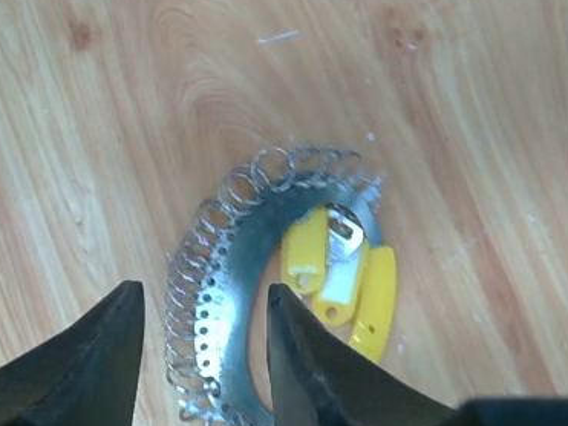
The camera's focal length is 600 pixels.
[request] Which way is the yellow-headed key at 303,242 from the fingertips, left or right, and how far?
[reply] About 0.043 metres right, I think.
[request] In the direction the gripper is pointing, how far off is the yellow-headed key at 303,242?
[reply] I'd say 0.103 metres.
